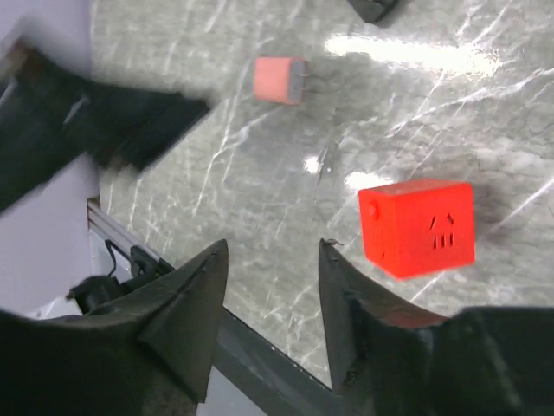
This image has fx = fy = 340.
Which of the cube at (x=418, y=227) or the plug could be slid right, as the camera sees it, without getting any closer to the other?
the cube

To wedge a folded napkin into the gap between the cube at (x=418, y=227) and the plug, which side of the plug should it go against, from the camera's view: right or left?
right

